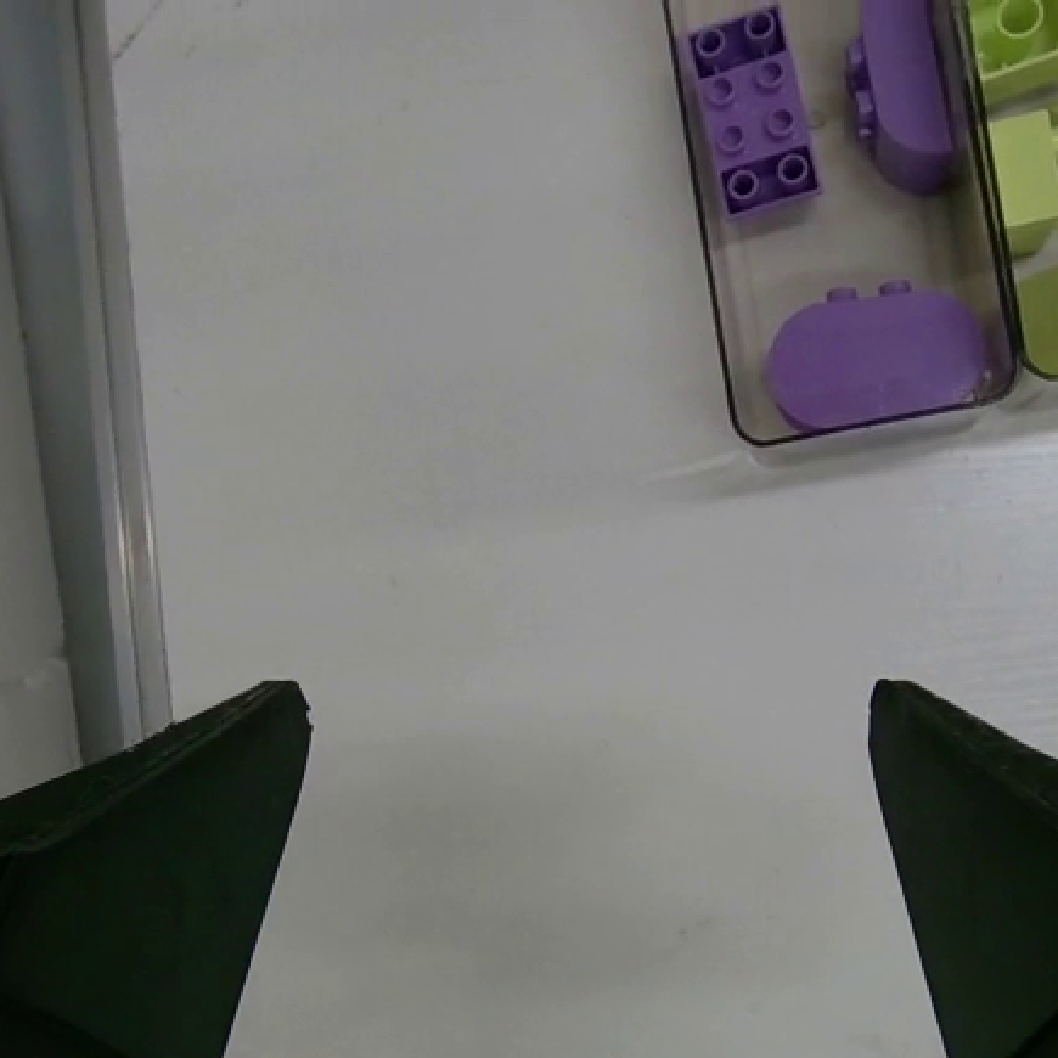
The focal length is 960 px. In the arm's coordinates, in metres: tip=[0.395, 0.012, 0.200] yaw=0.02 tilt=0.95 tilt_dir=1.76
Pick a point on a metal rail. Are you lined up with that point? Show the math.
Metal rail: at (64, 366)
Going straight down, the gripper lands at: (724, 666)
Error right in the picture ≈ -0.321 m
Error up in the picture ≈ 0.142 m
Picture right, in the arm's axes = (cos(yaw), sin(yaw)) = (cos(0.02), sin(0.02)) = (1.000, 0.020)
Picture up, in the arm's axes = (-sin(yaw), cos(yaw)) = (-0.020, 1.000)
Move = error right × picture right + error up × picture up = -0.321 × (1.000, 0.020) + 0.142 × (-0.020, 1.000) = (-0.324, 0.136) m
Goal = tip + move = (0.395, 0.012) + (-0.324, 0.136) = (0.071, 0.148) m
Distance to move = √((-0.324)² + 0.136²) = 0.351 m
Lined up (within 0.02 m)? 0.351 ≥ 0.02, so no
